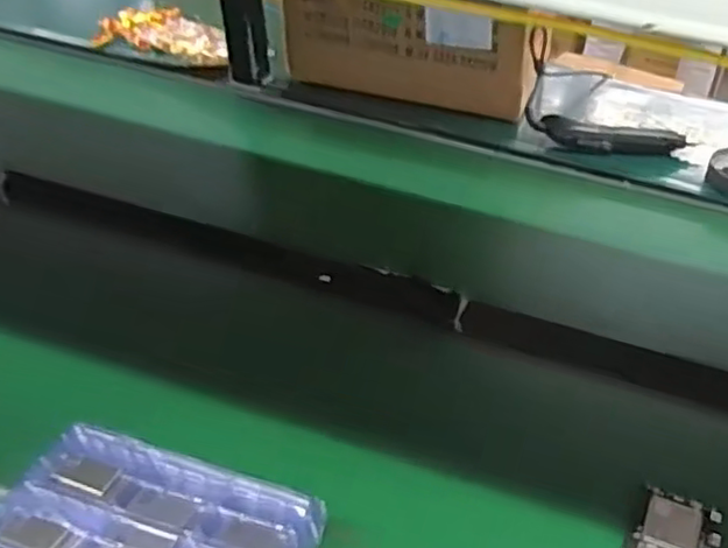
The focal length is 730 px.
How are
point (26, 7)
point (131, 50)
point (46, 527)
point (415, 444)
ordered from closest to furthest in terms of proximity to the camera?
1. point (46, 527)
2. point (415, 444)
3. point (131, 50)
4. point (26, 7)

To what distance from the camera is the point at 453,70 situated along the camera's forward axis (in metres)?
1.01

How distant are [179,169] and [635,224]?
0.59 m

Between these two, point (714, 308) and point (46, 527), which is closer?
point (46, 527)

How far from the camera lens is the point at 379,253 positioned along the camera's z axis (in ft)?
3.49

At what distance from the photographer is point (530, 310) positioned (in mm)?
997

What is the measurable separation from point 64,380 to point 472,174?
562mm

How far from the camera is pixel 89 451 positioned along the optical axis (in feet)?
1.91

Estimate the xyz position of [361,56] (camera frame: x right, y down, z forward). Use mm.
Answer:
(4, -297, 1041)

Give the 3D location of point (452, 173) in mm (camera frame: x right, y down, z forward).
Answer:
(130, -143, 1043)

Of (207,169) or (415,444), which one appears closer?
(415,444)

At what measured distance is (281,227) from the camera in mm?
1053

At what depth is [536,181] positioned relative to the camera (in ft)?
3.18

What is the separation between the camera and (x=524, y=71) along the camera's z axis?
3.248 feet

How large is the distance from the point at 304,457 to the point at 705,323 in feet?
1.75

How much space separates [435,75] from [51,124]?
47.0cm

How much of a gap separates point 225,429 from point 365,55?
1.740 feet

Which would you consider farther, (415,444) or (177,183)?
(177,183)

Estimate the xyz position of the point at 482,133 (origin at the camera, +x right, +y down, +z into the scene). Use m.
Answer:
(0.173, -0.200, 1.044)

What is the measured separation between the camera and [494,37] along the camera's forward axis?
97.3 centimetres

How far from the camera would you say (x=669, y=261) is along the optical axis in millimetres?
904

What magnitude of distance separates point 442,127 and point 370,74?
12.1cm

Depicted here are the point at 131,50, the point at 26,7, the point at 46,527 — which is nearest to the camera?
the point at 46,527
